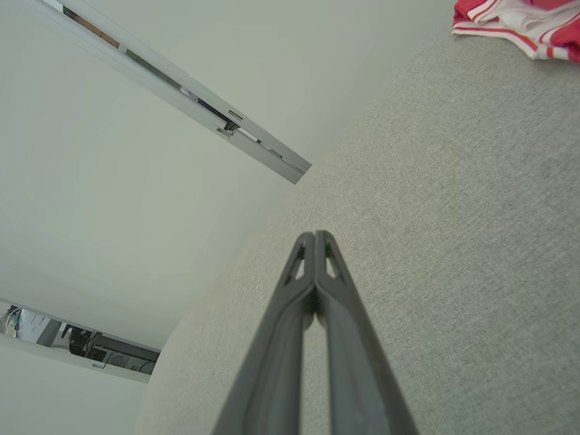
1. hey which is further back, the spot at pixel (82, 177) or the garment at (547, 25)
The spot at pixel (82, 177).
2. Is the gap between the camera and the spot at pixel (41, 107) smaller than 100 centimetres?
Yes.
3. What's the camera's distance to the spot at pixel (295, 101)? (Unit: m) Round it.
0.71 metres.
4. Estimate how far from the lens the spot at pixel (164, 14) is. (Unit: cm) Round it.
60 centimetres.
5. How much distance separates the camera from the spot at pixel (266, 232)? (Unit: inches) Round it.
18 inches.
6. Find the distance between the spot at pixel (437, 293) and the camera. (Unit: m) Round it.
0.18 metres.
